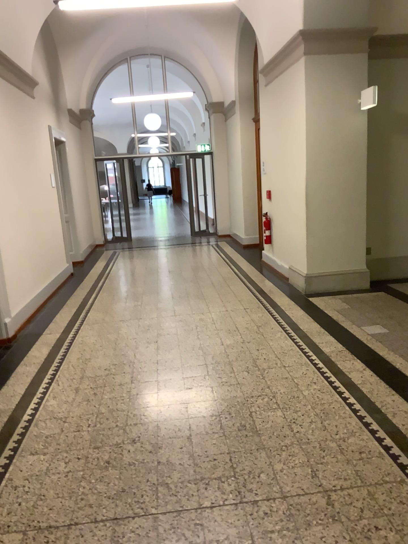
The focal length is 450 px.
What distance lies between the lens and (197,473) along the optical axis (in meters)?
2.34

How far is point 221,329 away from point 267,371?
1074mm

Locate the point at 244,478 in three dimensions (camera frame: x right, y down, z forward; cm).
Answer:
(20, 105, 229)

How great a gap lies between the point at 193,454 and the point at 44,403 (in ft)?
4.20

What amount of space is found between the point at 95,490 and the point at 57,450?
1.57 ft

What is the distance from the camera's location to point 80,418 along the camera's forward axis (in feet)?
9.69

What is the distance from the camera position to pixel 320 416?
2797 mm

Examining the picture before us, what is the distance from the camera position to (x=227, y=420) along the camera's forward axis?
2.82 meters

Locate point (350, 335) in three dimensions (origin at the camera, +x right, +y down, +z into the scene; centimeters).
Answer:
(133, 60, 411)

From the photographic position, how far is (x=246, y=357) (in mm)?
3791

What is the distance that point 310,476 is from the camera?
2.27 metres

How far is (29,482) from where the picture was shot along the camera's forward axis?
93.0 inches

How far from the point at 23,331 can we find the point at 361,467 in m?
3.86

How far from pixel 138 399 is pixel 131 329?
1.54m

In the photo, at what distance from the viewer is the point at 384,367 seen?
342cm

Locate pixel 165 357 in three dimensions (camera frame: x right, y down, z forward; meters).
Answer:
(-0.34, 0.75, 3.90)

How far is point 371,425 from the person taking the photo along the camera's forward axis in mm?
2658
